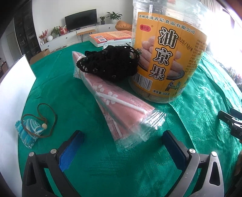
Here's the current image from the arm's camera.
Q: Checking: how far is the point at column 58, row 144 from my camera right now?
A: 9.6 centimetres.
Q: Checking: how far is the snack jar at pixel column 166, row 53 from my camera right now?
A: 7.6 centimetres.
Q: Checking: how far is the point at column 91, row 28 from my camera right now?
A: 174.9 centimetres.
